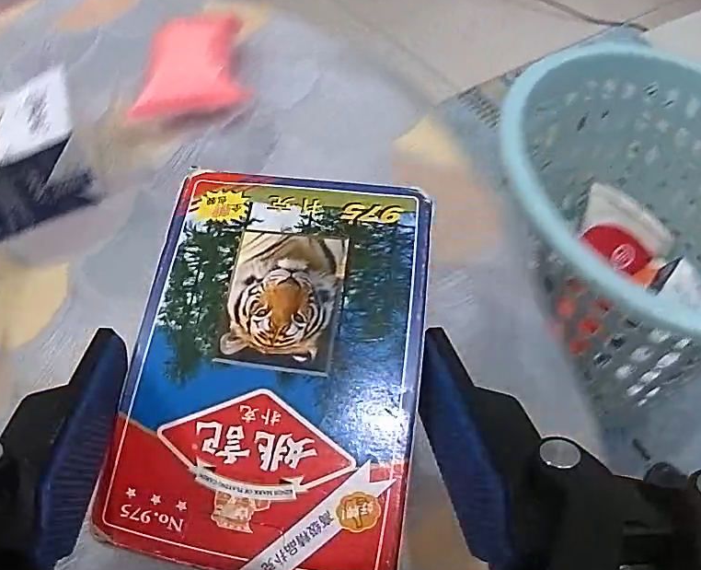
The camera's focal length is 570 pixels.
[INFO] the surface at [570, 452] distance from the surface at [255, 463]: 6 cm
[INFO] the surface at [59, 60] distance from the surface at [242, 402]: 26 cm
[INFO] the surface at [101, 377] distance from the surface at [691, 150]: 49 cm
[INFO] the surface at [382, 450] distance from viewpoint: 10 cm
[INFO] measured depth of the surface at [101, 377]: 10 cm
